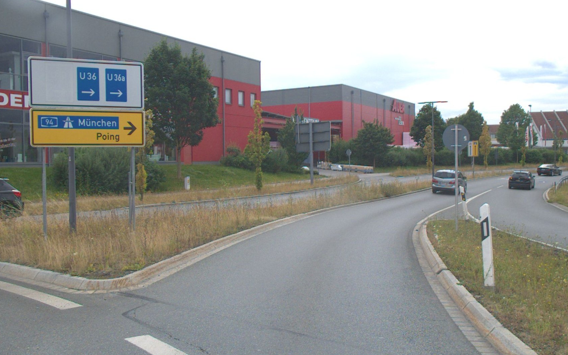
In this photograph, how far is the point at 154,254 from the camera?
30.2 ft

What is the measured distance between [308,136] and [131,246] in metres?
36.8

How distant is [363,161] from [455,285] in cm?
6547

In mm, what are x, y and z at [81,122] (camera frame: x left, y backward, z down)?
(3880, -10350, -1014)

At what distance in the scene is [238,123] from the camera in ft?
187

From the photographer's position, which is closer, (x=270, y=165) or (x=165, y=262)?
(x=165, y=262)

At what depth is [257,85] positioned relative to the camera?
59695 mm

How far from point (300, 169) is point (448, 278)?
161 ft

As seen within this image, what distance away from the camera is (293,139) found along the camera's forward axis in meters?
55.6

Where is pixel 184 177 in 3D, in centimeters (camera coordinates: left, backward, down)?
(767, -4176, 0)

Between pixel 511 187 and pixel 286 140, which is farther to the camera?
pixel 286 140

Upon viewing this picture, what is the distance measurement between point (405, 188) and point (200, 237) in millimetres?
26683

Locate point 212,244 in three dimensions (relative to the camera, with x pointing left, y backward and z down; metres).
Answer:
(1.49, -11.30, 1.34)

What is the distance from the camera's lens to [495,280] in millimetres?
7077

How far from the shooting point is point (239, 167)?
51588 mm

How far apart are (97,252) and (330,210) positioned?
49.7 feet

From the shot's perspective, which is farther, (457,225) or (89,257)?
(457,225)

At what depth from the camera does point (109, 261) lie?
8346 mm

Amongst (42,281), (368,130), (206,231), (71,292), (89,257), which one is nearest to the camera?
(71,292)

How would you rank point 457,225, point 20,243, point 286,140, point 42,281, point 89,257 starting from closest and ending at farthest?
point 42,281 < point 89,257 < point 20,243 < point 457,225 < point 286,140

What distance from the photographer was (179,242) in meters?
10.5

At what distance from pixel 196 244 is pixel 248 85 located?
48.7m

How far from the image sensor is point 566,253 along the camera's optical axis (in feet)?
34.3
